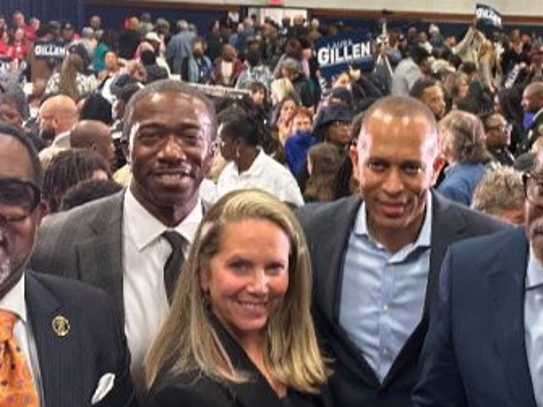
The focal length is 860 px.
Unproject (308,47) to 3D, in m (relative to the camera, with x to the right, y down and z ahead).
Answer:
(0.58, -2.38, 13.24)

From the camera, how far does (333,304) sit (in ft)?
8.05

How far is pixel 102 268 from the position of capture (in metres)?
2.52

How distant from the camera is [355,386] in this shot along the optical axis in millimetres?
2362

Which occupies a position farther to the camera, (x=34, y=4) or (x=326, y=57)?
(x=34, y=4)

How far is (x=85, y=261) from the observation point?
99.9 inches

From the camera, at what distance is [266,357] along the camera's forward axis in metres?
2.19

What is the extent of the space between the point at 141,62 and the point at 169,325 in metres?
9.74

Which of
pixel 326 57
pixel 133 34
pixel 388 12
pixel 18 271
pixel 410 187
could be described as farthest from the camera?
pixel 388 12

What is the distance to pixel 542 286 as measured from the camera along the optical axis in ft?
6.16

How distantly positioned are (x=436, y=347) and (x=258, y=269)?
0.47 m

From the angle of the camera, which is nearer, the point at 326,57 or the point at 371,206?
the point at 371,206

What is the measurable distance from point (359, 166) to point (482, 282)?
733 mm

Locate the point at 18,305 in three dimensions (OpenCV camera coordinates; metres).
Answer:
(-0.52, 0.21, 1.89)

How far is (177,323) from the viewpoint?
2.18 m

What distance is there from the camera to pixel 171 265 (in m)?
2.55

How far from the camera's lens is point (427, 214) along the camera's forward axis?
2.52 metres

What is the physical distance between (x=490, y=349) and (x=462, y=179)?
326 cm

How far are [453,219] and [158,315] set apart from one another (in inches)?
35.5

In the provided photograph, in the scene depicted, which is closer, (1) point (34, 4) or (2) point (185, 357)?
(2) point (185, 357)

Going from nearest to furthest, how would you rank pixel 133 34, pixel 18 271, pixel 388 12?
pixel 18 271, pixel 133 34, pixel 388 12

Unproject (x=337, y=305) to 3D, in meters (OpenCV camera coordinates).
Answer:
(0.19, 0.29, 2.46)

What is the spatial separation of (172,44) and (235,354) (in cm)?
1311
